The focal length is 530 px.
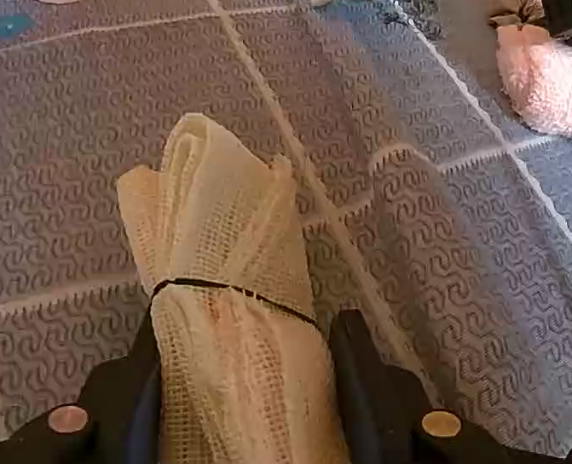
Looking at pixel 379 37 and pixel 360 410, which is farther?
pixel 379 37

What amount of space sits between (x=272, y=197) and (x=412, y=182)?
0.186 ft

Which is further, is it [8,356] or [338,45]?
[338,45]

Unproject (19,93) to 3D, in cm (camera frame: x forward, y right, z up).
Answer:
(15.8, -9.1, 4.6)

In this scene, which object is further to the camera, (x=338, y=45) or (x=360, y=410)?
(x=338, y=45)

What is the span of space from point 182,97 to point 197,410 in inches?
4.34

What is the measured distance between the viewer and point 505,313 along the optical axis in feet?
0.47

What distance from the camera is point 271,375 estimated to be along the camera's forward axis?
0.10 meters

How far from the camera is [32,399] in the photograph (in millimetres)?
110

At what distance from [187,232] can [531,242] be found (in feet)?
0.37

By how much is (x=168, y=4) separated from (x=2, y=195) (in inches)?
4.25

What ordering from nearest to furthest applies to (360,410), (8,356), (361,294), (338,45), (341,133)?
(360,410)
(8,356)
(361,294)
(341,133)
(338,45)

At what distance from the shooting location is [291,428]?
0.09 m

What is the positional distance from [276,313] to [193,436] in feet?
0.10

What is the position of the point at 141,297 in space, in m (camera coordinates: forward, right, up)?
(0.130, -0.036, -0.017)

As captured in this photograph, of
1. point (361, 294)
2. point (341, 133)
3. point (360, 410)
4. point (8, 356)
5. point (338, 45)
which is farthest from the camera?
point (338, 45)

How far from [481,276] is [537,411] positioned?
0.145 ft

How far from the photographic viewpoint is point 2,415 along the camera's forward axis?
10.6 centimetres

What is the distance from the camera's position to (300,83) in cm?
18.2

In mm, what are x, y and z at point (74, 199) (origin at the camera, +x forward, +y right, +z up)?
(141, -60, 9)

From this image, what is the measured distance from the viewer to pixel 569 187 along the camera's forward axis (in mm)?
176

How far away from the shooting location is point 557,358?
0.452ft

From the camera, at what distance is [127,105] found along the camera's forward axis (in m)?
0.16
